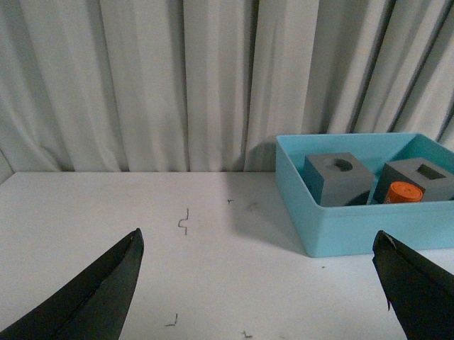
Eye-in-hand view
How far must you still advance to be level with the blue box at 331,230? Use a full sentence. The gripper's remaining advance to be level with the blue box at 331,230 is 22.4 centimeters.
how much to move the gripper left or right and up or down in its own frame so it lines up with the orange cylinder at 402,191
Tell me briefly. Go 27.2 centimeters to the right and 17.9 centimeters down.
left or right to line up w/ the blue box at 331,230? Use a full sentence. To bring the tool in line with the blue box at 331,230, nudge it right.
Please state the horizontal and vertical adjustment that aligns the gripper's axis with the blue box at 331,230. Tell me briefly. Go 13.8 centimeters to the right and 19.6 centimeters down.
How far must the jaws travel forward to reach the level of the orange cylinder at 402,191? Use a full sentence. The fingertips would draw level with the orange cylinder at 402,191 after a forward move of 29.6 centimeters.
